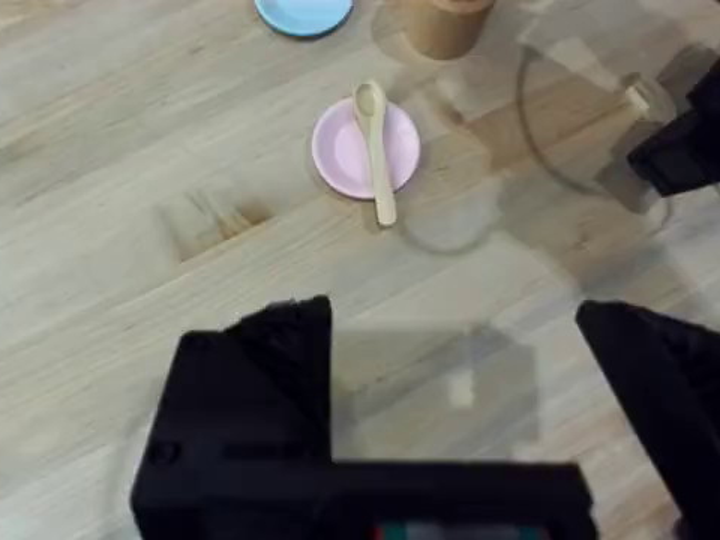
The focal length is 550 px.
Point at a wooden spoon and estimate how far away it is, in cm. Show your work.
Location: (374, 143)
Edge pixels: (367, 80), (381, 226)
Apparent size = √((381 - 367)² + (226 - 80)²) = 147 px
Real size ≈ 11.1 cm
Distance = focal length · real size / apparent size = 550 · 11.1 / 147 = 41.5 cm
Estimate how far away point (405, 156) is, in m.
0.404
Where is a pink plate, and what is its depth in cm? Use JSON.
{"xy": [338, 155], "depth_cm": 40.7}
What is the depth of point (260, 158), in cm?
40.9
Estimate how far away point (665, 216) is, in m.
0.411
